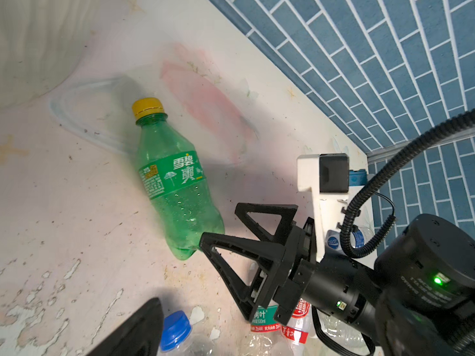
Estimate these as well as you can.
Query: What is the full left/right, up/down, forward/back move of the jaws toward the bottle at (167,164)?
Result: Estimate: 9.7cm to the left, 0.5cm up and 13.8cm forward.
